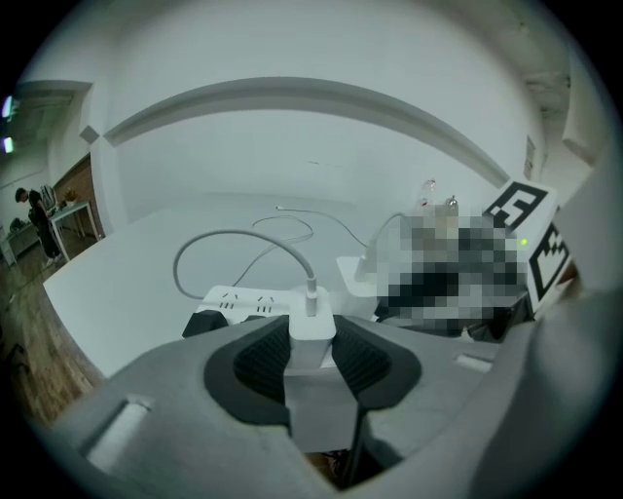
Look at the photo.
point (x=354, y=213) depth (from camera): 69.2 centimetres
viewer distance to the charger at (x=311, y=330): 8.9 centimetres
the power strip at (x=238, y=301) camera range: 14.6 centimetres
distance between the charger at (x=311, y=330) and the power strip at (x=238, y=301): 9.7 centimetres
